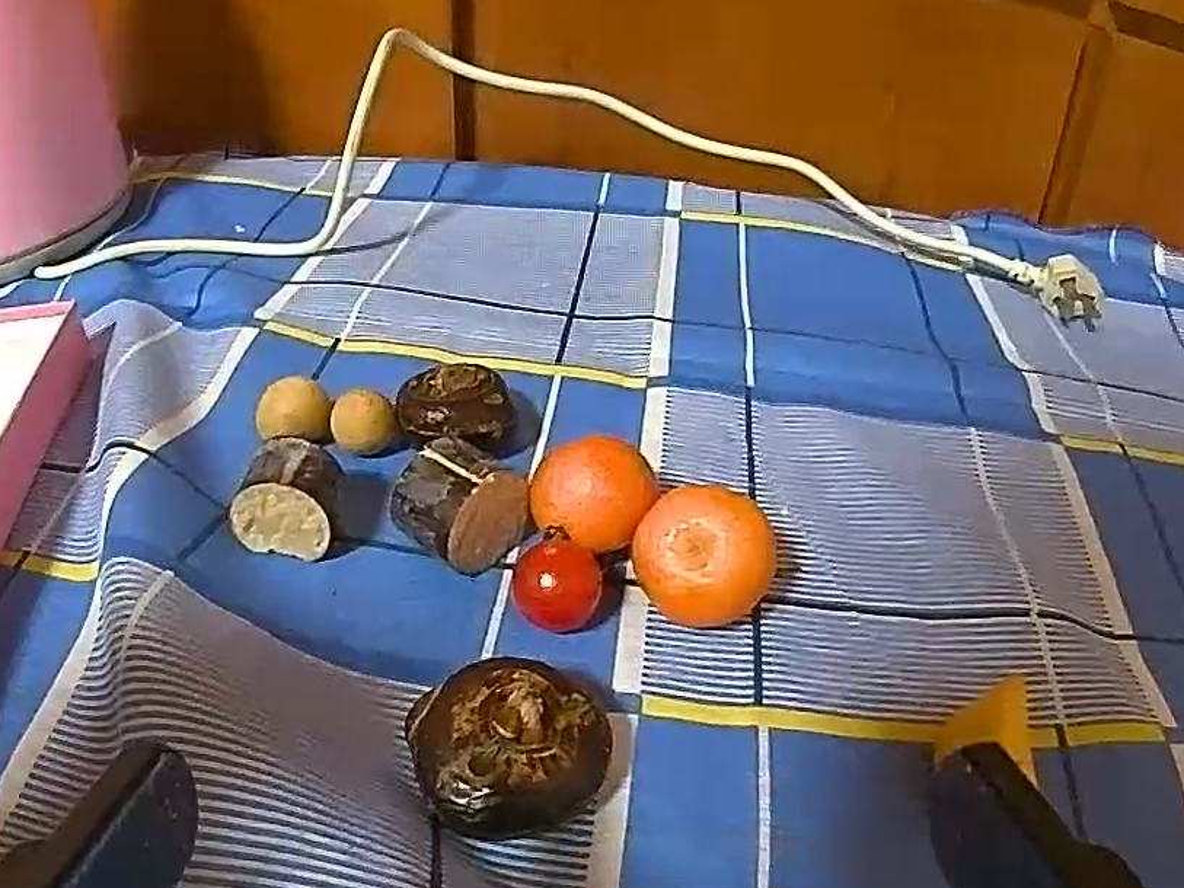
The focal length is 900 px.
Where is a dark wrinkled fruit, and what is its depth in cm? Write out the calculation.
Location: (511, 748)
Edges: (417, 775), (606, 718)
Span in pixels = sqrt((606 - 417)**2 + (775 - 718)**2) = 197 px
Actual span ~ 4.8 cm
Depth = focal length * actual span / span in pixels = 900 * 4.8 / 197 = 21.9 cm
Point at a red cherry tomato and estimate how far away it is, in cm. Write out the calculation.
Location: (561, 584)
Edges: (557, 537), (557, 631)
Span in pixels = 631 - 537 = 94 px
Actual span ~ 2.7 cm
Depth = focal length * actual span / span in pixels = 900 * 2.7 / 94 = 25.9 cm
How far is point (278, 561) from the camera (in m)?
0.273
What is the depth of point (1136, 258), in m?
0.494
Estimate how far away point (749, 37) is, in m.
0.481
